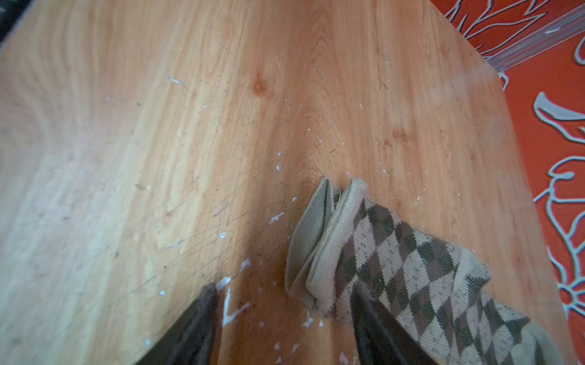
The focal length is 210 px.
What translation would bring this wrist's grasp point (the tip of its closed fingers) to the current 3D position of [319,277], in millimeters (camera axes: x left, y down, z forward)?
(-19, 0, 16)

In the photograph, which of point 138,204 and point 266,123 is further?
point 266,123

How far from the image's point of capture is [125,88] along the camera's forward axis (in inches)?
4.29

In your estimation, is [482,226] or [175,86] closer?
[175,86]

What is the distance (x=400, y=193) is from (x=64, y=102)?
0.815 feet

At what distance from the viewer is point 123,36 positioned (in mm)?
114

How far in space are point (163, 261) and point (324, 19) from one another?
24.1 cm

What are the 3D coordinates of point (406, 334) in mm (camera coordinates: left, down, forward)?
(-38, 47, 65)

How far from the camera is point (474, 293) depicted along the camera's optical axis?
196mm

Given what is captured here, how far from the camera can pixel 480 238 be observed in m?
0.268

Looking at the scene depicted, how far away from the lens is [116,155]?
0.100 metres

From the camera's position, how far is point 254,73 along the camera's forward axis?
0.152 m

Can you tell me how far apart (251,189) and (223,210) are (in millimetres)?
22

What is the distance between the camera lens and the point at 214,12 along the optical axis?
5.80 inches

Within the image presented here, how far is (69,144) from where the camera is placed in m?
0.093

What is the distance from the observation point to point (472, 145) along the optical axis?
1.075 ft

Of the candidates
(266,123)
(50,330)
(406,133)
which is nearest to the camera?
(50,330)

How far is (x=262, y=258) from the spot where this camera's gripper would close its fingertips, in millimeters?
31

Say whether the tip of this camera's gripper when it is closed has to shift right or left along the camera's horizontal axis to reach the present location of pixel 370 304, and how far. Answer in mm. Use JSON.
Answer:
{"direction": "right", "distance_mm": 33}

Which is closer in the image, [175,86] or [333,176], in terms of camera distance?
[175,86]

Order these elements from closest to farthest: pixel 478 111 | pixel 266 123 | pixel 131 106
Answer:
pixel 131 106 < pixel 266 123 < pixel 478 111

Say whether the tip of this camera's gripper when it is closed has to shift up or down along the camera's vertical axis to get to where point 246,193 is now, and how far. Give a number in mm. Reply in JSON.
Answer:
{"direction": "up", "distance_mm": 41}

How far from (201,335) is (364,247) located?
0.118 metres

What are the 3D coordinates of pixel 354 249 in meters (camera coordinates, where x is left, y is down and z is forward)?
(-0.048, 0.049, 0.147)

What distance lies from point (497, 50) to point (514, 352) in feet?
2.108

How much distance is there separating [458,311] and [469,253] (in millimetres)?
53

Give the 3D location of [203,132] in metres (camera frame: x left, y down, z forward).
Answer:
(0.050, -0.025, 0.123)
